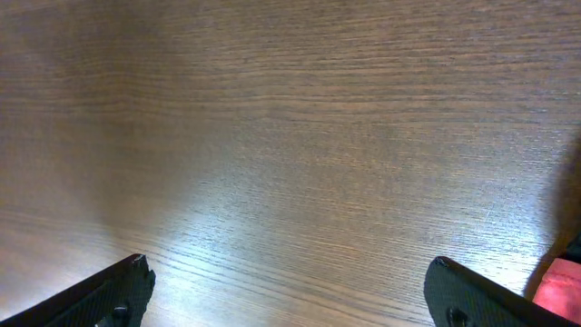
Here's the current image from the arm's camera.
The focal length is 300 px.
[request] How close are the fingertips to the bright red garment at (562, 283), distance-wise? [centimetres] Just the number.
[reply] 18.2
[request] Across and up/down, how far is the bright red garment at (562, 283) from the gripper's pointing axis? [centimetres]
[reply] right: 16.1; down: 6.5
